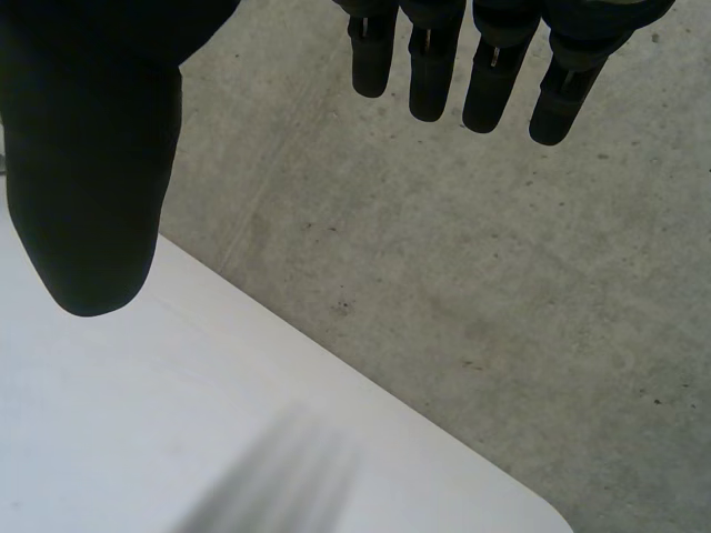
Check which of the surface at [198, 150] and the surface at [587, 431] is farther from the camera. surface at [198, 150]
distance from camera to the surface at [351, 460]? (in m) 0.47
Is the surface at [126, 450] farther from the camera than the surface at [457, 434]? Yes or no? no
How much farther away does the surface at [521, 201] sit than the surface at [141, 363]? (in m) 0.18
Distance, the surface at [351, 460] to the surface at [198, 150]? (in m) 0.53
